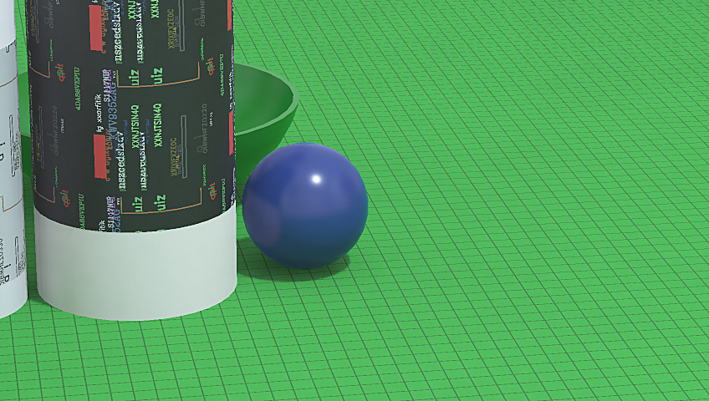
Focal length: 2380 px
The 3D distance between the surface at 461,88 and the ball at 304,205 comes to 31.9 centimetres.
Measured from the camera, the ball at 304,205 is 103.6 centimetres away.
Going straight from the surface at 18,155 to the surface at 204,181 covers 8.0 centimetres.
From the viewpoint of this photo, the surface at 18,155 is 100.8 centimetres away.
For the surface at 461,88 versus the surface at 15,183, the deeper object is the surface at 461,88.
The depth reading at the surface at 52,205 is 100.9 centimetres.
